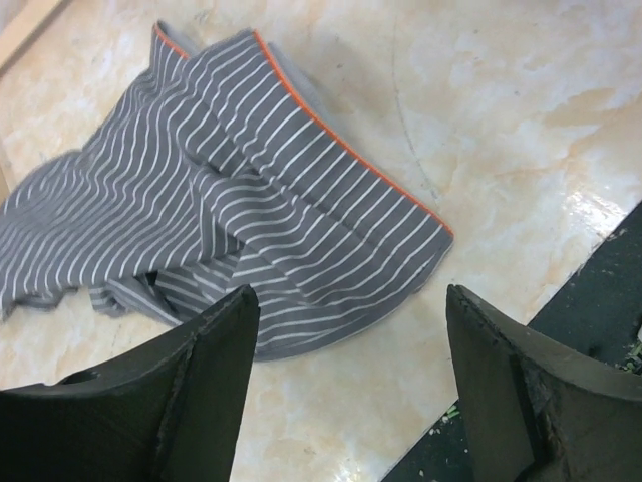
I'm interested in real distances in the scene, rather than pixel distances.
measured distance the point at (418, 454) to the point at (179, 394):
13.8 centimeters.
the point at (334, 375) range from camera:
20.4 centimeters.
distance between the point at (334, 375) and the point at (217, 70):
14.6 centimeters.
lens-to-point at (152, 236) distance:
23.0 centimeters.
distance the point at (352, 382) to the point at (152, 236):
12.5 centimeters.
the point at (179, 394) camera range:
8.2 centimeters.
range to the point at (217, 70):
18.7 centimeters.
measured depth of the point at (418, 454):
18.4 centimeters.
